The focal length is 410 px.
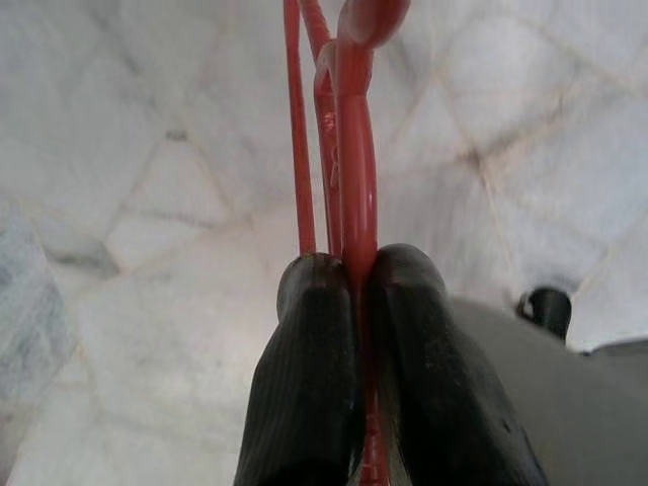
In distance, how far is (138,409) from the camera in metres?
0.65

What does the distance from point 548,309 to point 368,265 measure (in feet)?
2.06

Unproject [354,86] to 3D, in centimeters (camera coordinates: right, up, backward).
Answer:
(0.6, 3.3, -8.6)

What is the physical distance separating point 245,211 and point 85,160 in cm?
26.3

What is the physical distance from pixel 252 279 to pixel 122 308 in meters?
0.21

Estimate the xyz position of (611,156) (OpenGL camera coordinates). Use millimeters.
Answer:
(439, 133, -628)

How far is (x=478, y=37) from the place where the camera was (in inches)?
24.38

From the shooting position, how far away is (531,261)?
0.63m

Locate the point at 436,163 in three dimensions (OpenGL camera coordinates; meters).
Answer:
(0.168, 0.120, -0.625)

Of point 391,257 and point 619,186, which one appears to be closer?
point 391,257

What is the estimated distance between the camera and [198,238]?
2.104 ft

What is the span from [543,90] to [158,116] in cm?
59.2

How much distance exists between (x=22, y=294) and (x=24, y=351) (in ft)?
0.30

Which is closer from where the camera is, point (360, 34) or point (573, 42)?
point (360, 34)

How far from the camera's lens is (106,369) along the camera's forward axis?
2.141 feet

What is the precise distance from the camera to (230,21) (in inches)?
24.51

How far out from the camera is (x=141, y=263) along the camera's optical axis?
0.65 metres

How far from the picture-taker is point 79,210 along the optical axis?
0.64m

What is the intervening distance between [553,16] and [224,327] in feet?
2.28

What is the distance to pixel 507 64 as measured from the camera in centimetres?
62.1
